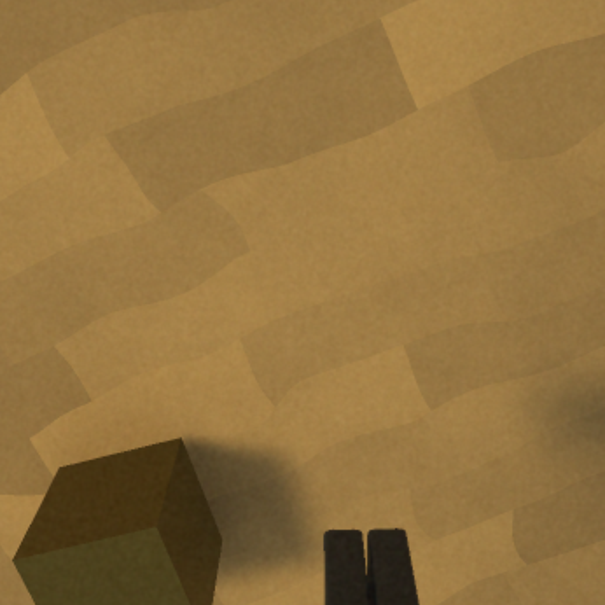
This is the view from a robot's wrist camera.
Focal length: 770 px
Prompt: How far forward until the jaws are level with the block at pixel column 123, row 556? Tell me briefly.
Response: 3.5 centimeters in the pointing direction.

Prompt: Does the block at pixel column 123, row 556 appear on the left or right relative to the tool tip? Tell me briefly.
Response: My answer: left.

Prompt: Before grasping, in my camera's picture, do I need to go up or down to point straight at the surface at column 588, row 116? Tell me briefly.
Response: Should be up.

